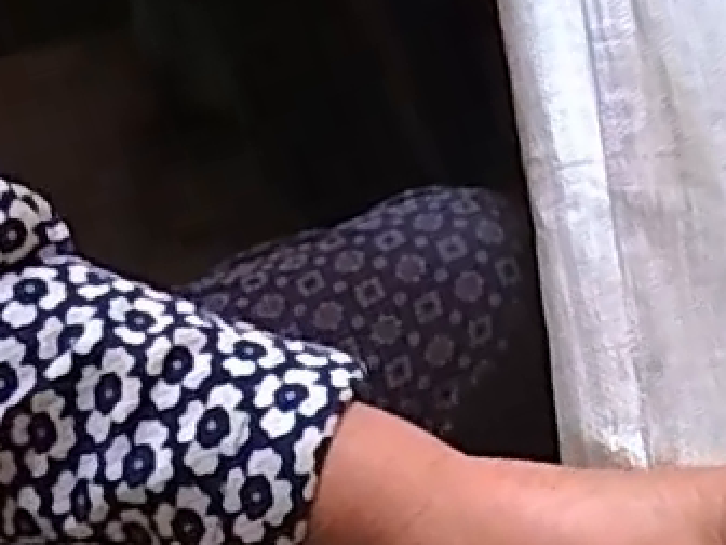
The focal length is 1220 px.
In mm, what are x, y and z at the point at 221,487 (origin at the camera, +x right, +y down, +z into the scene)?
(-37, 57, 323)

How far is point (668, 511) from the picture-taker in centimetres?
30.1

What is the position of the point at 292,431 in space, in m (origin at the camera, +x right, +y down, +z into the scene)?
(-0.019, 0.042, 0.323)

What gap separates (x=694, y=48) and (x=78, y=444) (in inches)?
10.44

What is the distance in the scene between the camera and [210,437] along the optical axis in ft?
1.064

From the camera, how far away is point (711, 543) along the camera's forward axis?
0.976 feet

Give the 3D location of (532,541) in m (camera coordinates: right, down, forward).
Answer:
(0.041, 0.065, 0.297)

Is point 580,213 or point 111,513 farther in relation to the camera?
point 580,213

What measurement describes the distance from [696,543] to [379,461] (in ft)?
0.265

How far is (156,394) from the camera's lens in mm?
331

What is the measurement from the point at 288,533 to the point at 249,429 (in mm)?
29

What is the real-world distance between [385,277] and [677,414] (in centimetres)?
11.8

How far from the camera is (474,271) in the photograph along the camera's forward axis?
44.6 centimetres

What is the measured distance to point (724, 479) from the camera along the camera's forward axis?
1.025ft

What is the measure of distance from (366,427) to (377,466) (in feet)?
0.047

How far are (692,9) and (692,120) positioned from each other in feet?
0.175

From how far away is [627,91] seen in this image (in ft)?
1.406

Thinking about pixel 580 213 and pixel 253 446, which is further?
pixel 580 213

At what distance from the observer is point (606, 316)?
39.8 centimetres

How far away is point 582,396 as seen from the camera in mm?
397

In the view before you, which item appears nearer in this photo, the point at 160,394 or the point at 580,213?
the point at 160,394
